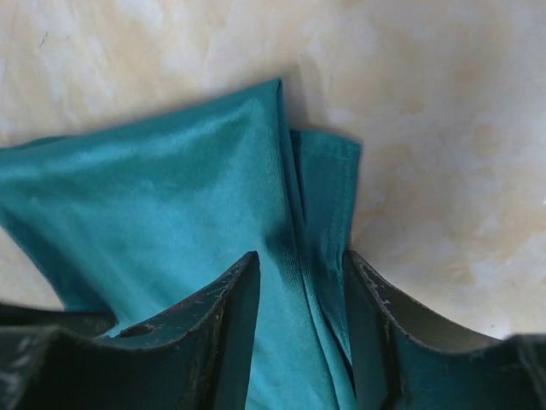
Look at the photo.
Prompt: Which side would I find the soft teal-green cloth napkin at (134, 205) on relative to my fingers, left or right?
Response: left

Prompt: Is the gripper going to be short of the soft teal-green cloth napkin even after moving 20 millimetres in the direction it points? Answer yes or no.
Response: yes

